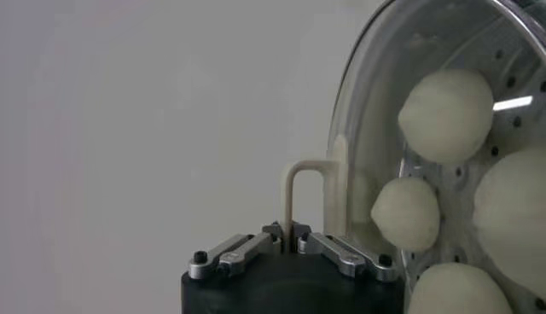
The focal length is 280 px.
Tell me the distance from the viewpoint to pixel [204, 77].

about 508 millimetres

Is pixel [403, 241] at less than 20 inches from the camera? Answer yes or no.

yes

